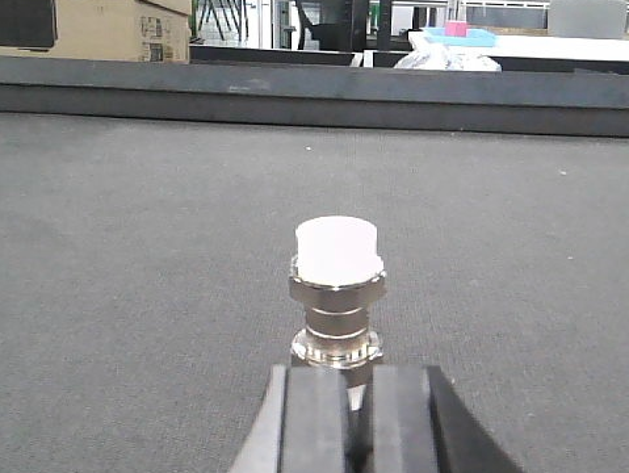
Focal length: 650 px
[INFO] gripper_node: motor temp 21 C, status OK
### Tell me how far into the scene the valve seen at [336, 291] sits, measured from the camera. (Unit: centimetres)
29.8

### Say the depth of the point at [365, 430]. (Unit: centimetres)
9.2

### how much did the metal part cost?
Can't tell that from a photo

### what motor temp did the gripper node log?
It logged a motor temp of 21 C.

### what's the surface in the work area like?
Flat, dark grey, with a raised edge at the back

### what is distance of the point at [520, 288] to the camera
(Unit: centimetres)
46.6

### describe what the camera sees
A shiny metal fitting with a white cap stands upright on a dark grey surface, right in front of the dark gripper fingers at the bottom of the frame. Behind the surface's raised back edge there's a cardboard box on the left and a light blue tray with a pink item on the right.

